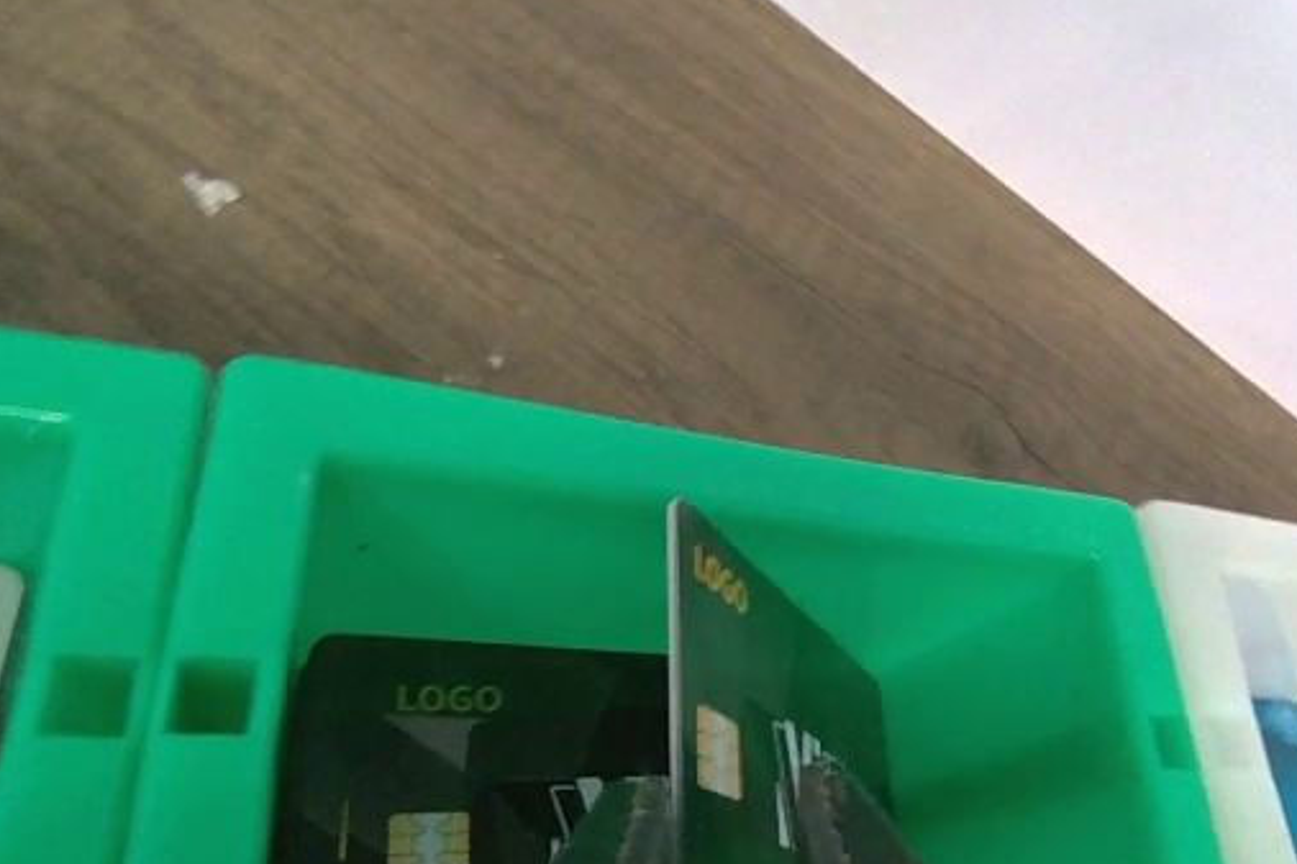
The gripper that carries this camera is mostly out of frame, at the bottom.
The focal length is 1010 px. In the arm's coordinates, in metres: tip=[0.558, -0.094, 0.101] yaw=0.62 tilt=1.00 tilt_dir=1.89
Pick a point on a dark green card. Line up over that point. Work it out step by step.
Dark green card: at (757, 747)
Going straight down, the gripper lands at: (734, 839)
Error right in the picture ~ 0.005 m
Error up in the picture ~ 0.010 m
Picture right, in the arm's axes = (cos(yaw), sin(yaw)) = (cos(0.62), sin(0.62)) = (0.814, 0.581)
Picture up, in the arm's axes = (-sin(yaw), cos(yaw)) = (-0.581, 0.814)
Move = error right * picture right + error up * picture up = 0.005 * (0.814, 0.581) + 0.010 * (-0.581, 0.814) = (-0.002, 0.011) m
Target = tip + move = (0.558, -0.094) + (-0.002, 0.011) = (0.556, -0.083) m
Length of the move = sqrt((-0.002)**2 + 0.011**2) = 0.011 m
Lined up already (within 0.02 m)? 0.011 < 0.02, so yes
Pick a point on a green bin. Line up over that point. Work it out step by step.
Green bin: at (975, 542)
Going straight down, the gripper lands at: (734, 839)
Error right in the picture ~ 0.040 m
Error up in the picture ~ 0.042 m
Picture right, in the arm's axes = (cos(yaw), sin(yaw)) = (cos(0.62), sin(0.62)) = (0.814, 0.581)
Picture up, in the arm's axes = (-sin(yaw), cos(yaw)) = (-0.581, 0.814)
Move = error right * picture right + error up * picture up = 0.040 * (0.814, 0.581) + 0.042 * (-0.581, 0.814) = (0.008, 0.057) m
Target = tip + move = (0.558, -0.094) + (0.008, 0.057) = (0.566, -0.037) m
Length of the move = sqrt(0.008**2 + 0.057**2) = 0.058 m
Lined up already (within 0.02 m)? 0.058 >= 0.02, so no
